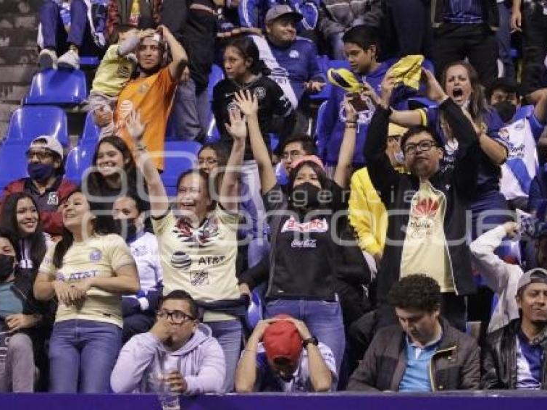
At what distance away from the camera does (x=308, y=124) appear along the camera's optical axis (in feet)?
38.6

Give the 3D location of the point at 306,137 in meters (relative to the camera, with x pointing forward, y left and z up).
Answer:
(9.96, -0.20, 0.40)

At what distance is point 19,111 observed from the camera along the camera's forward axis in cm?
1208

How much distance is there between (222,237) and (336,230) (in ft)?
2.09

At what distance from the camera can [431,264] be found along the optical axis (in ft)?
28.7

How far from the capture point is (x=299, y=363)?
27.6ft

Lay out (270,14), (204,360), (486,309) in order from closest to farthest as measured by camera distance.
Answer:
1. (204,360)
2. (486,309)
3. (270,14)

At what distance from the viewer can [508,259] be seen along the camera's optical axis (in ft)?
31.2

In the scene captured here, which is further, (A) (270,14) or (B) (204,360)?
(A) (270,14)

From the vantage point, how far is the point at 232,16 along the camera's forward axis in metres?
12.6

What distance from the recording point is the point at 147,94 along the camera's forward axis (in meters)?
11.0

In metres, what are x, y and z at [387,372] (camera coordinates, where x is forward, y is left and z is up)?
(8.17, -0.56, -0.82)

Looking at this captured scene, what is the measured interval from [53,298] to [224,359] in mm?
1101

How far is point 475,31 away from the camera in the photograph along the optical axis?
12.1 metres

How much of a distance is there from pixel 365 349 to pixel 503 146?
4.55ft

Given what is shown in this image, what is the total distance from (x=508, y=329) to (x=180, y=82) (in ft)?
12.2

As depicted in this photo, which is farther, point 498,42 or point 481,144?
point 498,42

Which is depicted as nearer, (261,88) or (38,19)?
(261,88)

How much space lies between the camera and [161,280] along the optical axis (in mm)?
9216

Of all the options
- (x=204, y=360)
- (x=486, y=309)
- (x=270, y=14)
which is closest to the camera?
(x=204, y=360)

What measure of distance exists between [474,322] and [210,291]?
159cm

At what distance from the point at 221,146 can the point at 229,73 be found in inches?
43.4

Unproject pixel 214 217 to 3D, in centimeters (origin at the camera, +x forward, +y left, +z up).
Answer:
(907, 32, -7)
